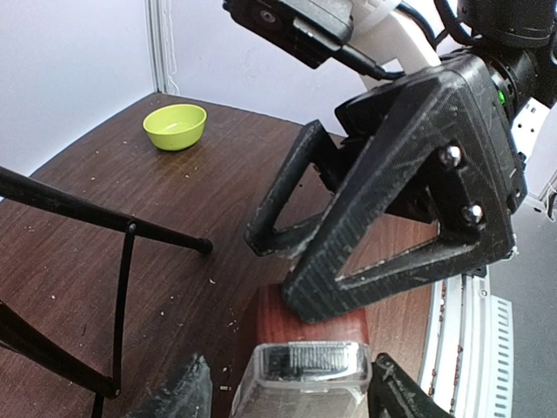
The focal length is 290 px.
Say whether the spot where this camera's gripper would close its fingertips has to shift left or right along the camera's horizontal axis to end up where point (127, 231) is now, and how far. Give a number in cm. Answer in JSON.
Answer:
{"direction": "left", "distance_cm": 11.2}

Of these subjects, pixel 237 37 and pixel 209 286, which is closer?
pixel 209 286

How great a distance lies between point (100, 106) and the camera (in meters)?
0.555

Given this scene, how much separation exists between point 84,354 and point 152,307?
9.5 cm

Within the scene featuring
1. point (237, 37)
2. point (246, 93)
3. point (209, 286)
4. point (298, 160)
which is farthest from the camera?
point (246, 93)

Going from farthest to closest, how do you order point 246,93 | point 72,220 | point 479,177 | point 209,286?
point 246,93, point 72,220, point 209,286, point 479,177

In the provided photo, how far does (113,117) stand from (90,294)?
46.2 cm

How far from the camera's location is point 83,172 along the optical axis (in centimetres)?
43.1

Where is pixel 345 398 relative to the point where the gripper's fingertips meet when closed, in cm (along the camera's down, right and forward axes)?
(0.8, 1.9, -0.8)

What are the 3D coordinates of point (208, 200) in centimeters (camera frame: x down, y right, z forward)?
(-2.4, -10.9, 40.5)

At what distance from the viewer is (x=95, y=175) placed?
0.427 metres

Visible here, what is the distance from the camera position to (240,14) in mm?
109

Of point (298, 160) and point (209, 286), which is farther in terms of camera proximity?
point (209, 286)

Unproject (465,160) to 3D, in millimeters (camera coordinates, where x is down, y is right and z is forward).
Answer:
(-17, 53, 75)

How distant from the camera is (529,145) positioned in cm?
26.7

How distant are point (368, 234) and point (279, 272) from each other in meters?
0.135

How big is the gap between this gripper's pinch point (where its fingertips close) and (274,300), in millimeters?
26

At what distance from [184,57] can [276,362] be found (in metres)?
0.779

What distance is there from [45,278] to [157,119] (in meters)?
0.336

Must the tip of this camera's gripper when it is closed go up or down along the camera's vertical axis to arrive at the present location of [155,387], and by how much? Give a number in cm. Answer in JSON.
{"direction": "down", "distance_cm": 10.8}

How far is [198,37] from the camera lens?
1.982ft

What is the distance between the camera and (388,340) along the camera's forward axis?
0.927 ft

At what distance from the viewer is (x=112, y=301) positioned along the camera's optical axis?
283 mm

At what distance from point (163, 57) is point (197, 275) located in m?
0.637

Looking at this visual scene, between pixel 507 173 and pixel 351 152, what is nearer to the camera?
pixel 507 173

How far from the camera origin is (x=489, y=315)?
0.301m

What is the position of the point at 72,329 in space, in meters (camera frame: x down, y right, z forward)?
(0.124, -0.236, 0.250)
